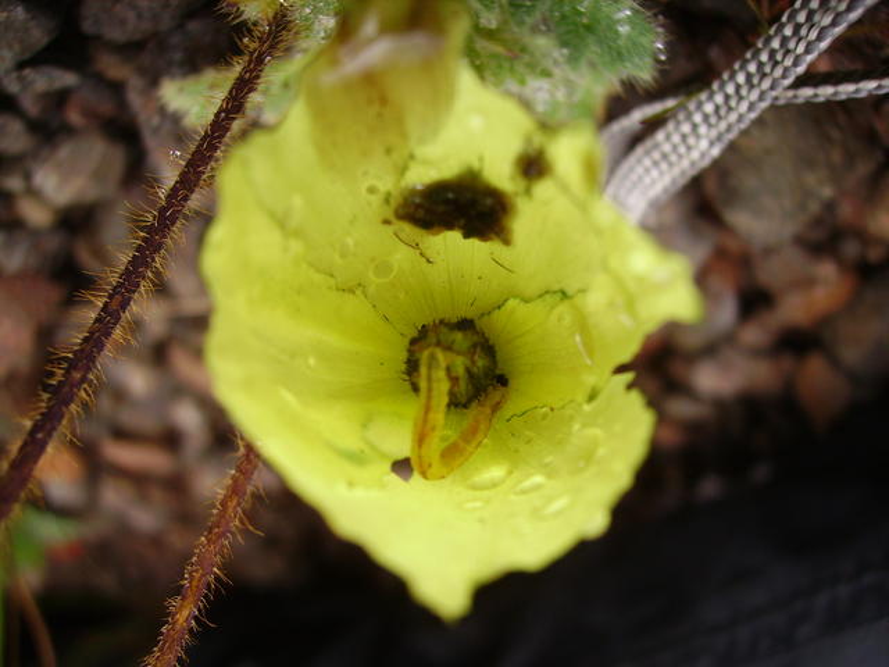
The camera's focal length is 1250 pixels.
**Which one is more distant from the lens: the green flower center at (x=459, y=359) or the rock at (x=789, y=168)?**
The rock lies farther out.

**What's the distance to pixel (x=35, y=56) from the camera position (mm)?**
I'd estimate 110 mm.

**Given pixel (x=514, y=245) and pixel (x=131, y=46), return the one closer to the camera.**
That would be pixel (x=514, y=245).

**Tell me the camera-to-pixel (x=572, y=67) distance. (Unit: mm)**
It's about 102 mm away.

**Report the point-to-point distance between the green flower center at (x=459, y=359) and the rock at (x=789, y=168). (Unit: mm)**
The distance is about 44 mm.

